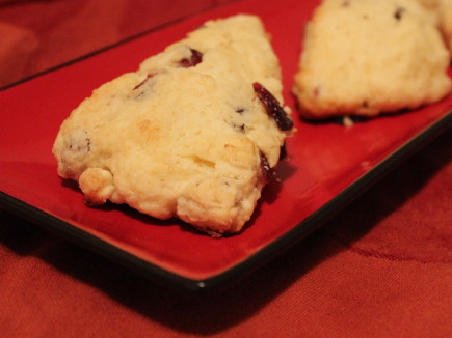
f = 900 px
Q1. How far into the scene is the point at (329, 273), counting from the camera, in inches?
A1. About 11 inches.

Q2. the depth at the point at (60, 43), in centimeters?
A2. Somewhere near 39 centimeters.

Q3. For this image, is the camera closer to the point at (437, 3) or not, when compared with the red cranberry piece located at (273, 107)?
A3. no

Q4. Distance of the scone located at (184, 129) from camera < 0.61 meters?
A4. yes

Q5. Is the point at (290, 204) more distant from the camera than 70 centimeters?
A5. no

